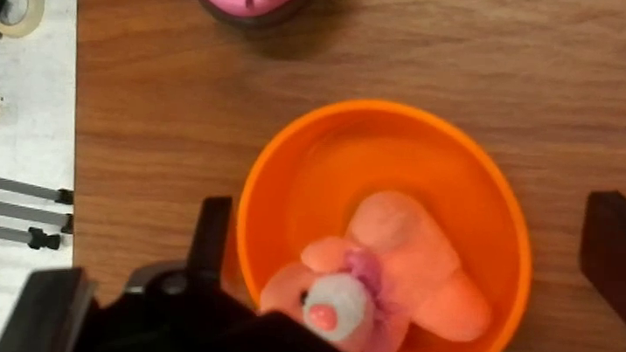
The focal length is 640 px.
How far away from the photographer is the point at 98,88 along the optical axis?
0.26m

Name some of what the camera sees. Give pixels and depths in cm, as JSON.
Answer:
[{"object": "pink plush toy", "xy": [415, 271], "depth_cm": 19.0}]

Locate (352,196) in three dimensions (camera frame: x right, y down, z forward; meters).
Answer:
(0.014, 0.007, 0.223)

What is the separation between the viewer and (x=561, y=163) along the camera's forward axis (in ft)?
0.67

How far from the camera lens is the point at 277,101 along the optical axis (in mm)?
233

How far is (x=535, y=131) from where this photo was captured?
0.673 ft

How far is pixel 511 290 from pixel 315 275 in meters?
0.06

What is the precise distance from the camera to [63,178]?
1.17 m

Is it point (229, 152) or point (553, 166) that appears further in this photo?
point (229, 152)

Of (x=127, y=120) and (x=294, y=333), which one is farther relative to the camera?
(x=127, y=120)

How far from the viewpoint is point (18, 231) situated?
1.09m

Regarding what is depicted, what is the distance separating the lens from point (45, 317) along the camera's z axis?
0.10 m

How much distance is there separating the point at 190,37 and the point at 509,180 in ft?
0.42

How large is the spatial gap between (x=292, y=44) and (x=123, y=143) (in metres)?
0.08

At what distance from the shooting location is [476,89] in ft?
0.69

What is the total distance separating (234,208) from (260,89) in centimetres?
4.5

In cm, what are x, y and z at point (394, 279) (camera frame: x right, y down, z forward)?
(2.3, 3.0, 18.6)

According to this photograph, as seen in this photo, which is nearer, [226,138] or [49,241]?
[226,138]
